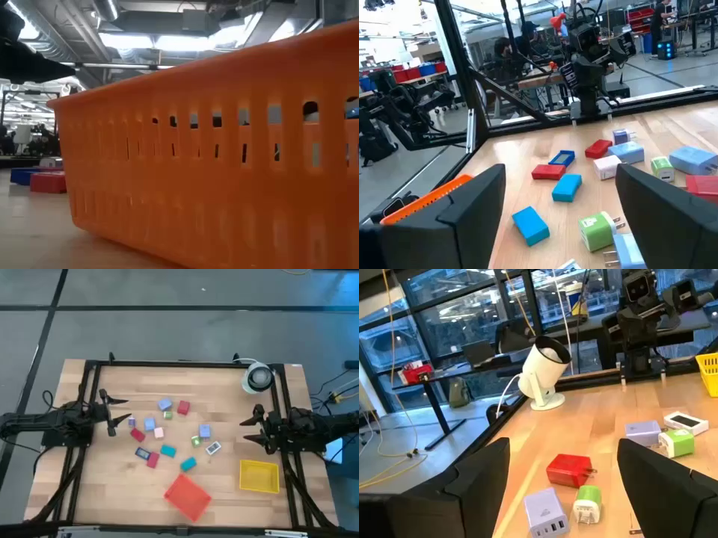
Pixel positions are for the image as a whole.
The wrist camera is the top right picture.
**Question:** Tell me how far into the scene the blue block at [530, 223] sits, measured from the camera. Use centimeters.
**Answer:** Roughly 35.0 cm

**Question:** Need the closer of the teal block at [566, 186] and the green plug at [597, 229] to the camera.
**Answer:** The green plug

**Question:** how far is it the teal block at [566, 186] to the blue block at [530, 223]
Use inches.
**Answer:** Roughly 3.9 in

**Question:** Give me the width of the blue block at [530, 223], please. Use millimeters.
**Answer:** Roughly 35 mm

